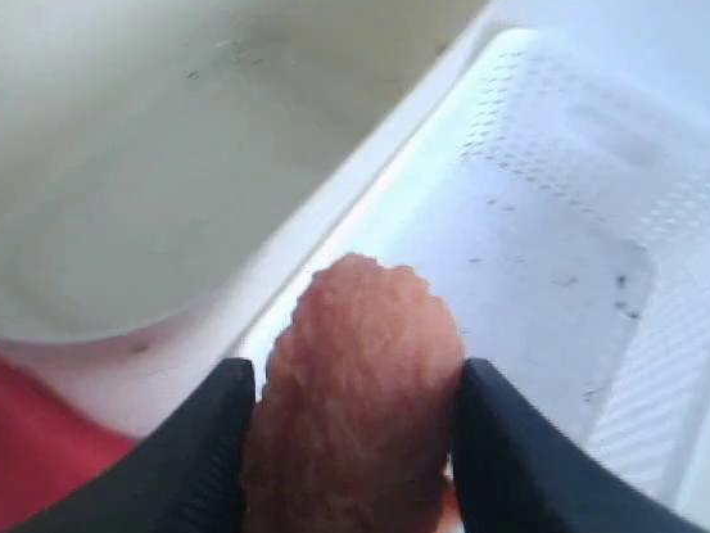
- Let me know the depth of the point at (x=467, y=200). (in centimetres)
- Roughly 35.1 cm
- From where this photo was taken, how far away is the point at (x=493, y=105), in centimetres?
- Roughly 32.9 cm
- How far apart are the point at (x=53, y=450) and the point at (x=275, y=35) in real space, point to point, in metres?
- Roughly 0.254 m
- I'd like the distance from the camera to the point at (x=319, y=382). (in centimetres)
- Roughly 10.3 cm
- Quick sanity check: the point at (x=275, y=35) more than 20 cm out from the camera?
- Yes
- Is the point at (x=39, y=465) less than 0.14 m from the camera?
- No
